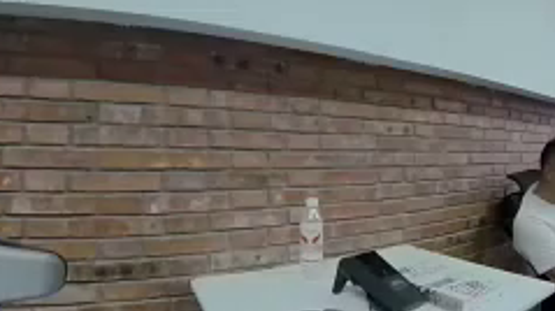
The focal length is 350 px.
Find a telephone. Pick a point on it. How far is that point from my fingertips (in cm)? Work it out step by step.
Where the fingertips would meet: at (299, 306), depth ≈ 10.7 cm
Telephone: at (382, 284), depth ≈ 76.5 cm
Ahead = object depth - fingertip depth = 76.5 - 10.7 = 65.8 cm
Right of the fingertips ≈ 14.5 cm
Down from the fingertips ≈ 27.4 cm
Straight-line distance = √(ahead² + right² + down²) = √(65.8² + 14.5² + 27.4²) = 72.7 cm
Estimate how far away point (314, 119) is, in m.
1.156
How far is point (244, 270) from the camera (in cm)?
101.0
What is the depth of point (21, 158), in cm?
72.9
